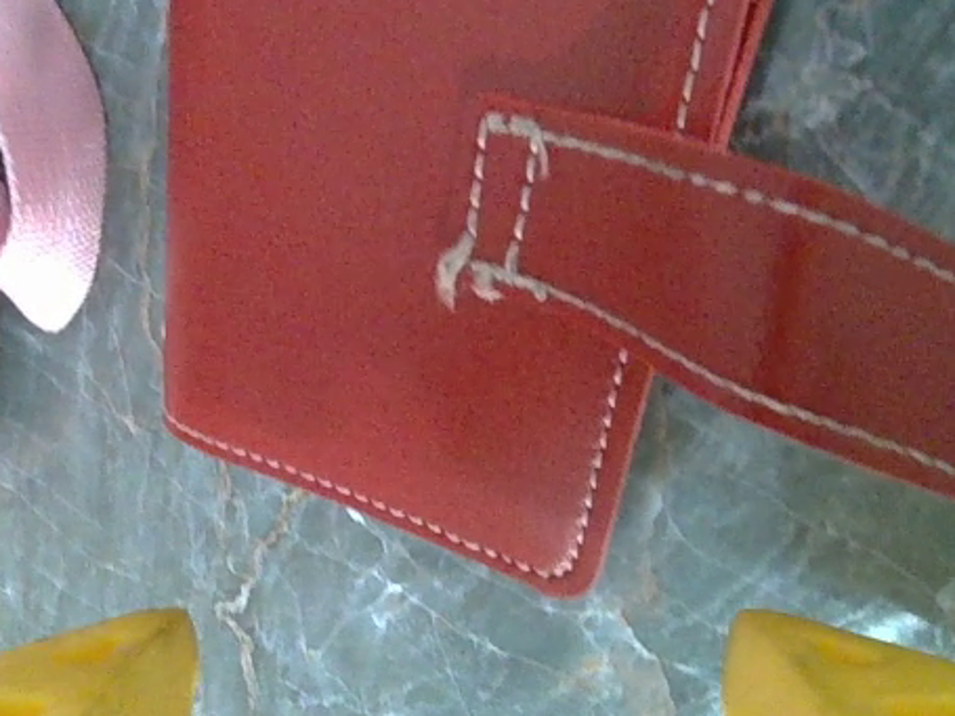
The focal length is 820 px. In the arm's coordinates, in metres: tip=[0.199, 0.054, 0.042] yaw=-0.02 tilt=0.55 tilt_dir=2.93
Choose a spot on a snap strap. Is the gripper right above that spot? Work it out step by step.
Snap strap: pixel (830, 370)
Where the gripper would land: (537, 563)
Gap right in the picture ~ 0.032 m
Gap up in the picture ~ 0.037 m
Picture right, in the arm's axes = (cos(yaw), sin(yaw)) = (cos(-0.02), sin(-0.02)) = (1.000, -0.020)
Picture up, in the arm's axes = (-sin(yaw), cos(yaw)) = (0.020, 1.000)
Move = gap right * picture right + gap up * picture up = 0.032 * (1.000, -0.020) + 0.037 * (0.020, 1.000) = (0.033, 0.036) m
Goal = tip + move = (0.199, 0.054) + (0.033, 0.036) = (0.232, 0.090) m
Length of the move = sqrt(0.033**2 + 0.036**2) = 0.049 m
Lined up (within 0.02 m)? 0.049 >= 0.02, so no
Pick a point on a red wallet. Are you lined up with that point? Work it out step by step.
Red wallet: pixel (389, 160)
Where the gripper would land: (537, 563)
Gap right in the picture ~ -0.020 m
Gap up in the picture ~ 0.052 m
Picture right, in the arm's axes = (cos(yaw), sin(yaw)) = (cos(-0.02), sin(-0.02)) = (1.000, -0.020)
Picture up, in the arm's axes = (-sin(yaw), cos(yaw)) = (0.020, 1.000)
Move = gap right * picture right + gap up * picture up = -0.020 * (1.000, -0.020) + 0.052 * (0.020, 1.000) = (-0.019, 0.052) m
Goal = tip + move = (0.199, 0.054) + (-0.019, 0.052) = (0.180, 0.106) m
Length of the move = sqrt((-0.019)**2 + 0.052**2) = 0.055 m
Lined up (within 0.02 m)? 0.055 >= 0.02, so no
